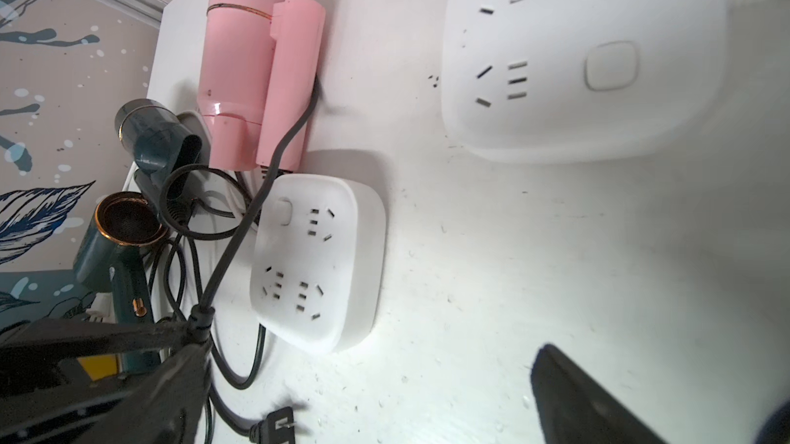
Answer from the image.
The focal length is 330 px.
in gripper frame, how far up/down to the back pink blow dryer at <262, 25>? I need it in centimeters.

It's 6.9 cm up.

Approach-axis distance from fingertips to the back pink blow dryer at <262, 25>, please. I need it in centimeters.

It's 22.4 cm.

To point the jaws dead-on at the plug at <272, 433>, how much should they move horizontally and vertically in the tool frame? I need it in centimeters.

The sideways and vertical offset from the gripper's axis to the plug at <272, 433> is 6.6 cm to the left and 15.3 cm down.

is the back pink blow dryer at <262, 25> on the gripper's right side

No.

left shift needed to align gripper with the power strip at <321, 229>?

Yes.

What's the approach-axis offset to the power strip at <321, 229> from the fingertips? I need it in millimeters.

103 mm from the fingertips.

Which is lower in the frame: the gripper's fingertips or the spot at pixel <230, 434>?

The spot at pixel <230, 434> is lower in the frame.

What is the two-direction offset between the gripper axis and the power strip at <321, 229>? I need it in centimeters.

Shift 3.1 cm to the left and 3.0 cm down.

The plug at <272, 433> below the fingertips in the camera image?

Yes.

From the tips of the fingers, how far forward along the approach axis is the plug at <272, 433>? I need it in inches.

The plug at <272, 433> is 2.4 in ahead.

